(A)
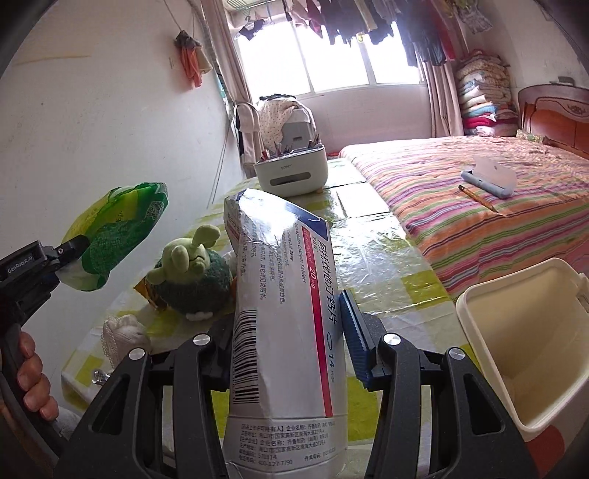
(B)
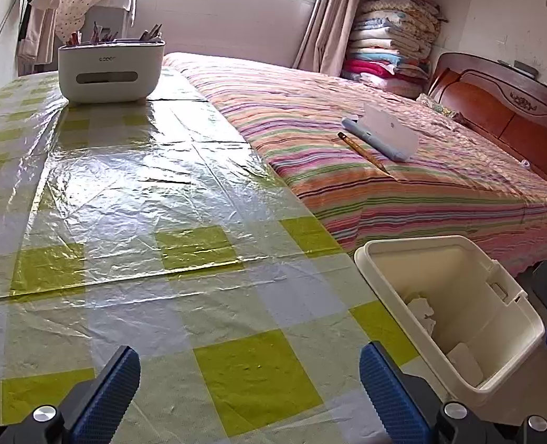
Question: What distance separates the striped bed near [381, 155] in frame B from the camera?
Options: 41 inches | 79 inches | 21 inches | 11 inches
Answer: 21 inches

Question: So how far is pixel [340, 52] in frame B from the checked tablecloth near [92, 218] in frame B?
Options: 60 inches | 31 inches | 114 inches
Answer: 114 inches

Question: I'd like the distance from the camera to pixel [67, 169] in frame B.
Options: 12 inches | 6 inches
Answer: 12 inches

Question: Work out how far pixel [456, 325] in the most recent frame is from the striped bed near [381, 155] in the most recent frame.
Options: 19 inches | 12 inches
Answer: 12 inches

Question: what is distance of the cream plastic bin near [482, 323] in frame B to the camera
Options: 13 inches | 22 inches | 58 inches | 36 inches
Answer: 13 inches

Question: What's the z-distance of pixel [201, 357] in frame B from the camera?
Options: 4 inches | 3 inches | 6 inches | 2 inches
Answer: 6 inches

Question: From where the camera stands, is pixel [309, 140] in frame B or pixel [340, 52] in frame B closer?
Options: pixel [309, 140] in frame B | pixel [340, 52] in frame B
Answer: pixel [309, 140] in frame B

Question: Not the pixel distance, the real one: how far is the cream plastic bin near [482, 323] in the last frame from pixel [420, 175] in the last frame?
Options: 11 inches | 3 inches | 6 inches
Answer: 11 inches

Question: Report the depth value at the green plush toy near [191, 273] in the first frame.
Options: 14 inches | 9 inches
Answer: 9 inches

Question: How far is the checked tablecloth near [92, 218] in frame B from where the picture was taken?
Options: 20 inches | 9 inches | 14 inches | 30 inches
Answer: 9 inches

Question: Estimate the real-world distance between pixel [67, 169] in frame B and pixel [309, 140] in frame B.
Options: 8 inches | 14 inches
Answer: 14 inches

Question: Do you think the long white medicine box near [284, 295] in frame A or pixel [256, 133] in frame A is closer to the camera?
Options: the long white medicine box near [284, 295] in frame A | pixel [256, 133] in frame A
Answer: the long white medicine box near [284, 295] in frame A

